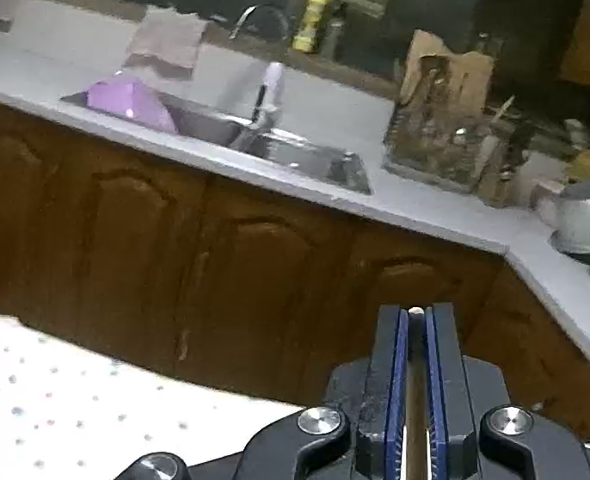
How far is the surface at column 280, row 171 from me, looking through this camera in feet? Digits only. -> 4.0
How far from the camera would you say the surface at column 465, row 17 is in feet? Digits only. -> 5.5
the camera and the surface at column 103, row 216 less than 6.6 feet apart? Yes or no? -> Yes
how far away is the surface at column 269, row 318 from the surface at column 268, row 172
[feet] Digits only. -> 1.2
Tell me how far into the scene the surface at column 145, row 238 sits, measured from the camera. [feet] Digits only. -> 4.1
